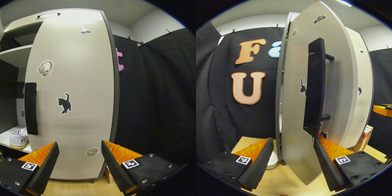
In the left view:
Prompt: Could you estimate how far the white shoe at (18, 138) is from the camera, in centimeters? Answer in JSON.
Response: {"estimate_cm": 24.1}

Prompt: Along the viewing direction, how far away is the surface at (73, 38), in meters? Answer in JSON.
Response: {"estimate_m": 0.227}

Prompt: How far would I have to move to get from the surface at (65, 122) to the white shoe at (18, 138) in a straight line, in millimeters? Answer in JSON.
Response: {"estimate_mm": 257}

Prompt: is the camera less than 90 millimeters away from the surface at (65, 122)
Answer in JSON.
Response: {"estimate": false}

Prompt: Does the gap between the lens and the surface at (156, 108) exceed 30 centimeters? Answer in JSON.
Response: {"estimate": true}

